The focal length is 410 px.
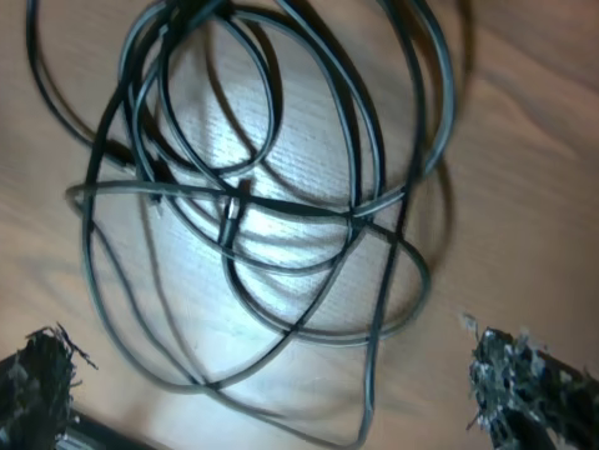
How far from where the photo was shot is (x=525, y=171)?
7.65 inches

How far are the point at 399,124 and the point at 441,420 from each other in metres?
0.205

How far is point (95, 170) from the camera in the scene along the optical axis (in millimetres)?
239

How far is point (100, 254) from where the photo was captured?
0.273 metres

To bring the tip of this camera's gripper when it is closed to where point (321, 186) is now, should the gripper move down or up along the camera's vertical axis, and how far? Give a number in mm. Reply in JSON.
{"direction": "up", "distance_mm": 55}

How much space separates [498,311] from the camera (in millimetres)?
232

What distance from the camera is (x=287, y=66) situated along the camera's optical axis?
0.191 meters

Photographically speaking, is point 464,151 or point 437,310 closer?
point 464,151

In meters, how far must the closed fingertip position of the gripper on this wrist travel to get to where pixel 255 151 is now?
0.141

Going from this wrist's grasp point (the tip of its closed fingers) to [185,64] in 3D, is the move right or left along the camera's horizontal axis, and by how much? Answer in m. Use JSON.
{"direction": "left", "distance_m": 0.049}

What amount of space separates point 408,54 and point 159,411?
1.118 ft

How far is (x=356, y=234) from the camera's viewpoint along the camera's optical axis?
226mm

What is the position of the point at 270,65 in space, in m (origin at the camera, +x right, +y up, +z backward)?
(-0.014, 0.076, -0.192)

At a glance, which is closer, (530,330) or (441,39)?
(441,39)

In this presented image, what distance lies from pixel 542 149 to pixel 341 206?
0.094m

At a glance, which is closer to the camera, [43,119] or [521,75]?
[521,75]

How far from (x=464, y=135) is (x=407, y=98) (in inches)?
1.24

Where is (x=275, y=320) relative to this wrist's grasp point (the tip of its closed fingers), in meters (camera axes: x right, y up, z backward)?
(-0.008, -0.029, -0.174)

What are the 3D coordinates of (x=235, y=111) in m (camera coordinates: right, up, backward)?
(-0.033, 0.058, -0.206)

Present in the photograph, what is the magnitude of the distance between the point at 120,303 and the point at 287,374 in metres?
0.134

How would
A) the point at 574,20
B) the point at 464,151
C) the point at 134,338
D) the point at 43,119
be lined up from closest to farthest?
the point at 574,20, the point at 464,151, the point at 43,119, the point at 134,338

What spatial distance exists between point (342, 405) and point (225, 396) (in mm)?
93

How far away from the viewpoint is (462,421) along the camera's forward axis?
0.278 m

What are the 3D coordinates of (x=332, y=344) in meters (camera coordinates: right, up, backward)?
(0.021, -0.078, -0.268)

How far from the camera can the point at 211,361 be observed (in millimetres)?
302

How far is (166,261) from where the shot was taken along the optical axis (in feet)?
0.863

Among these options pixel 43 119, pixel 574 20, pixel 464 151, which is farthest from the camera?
pixel 43 119
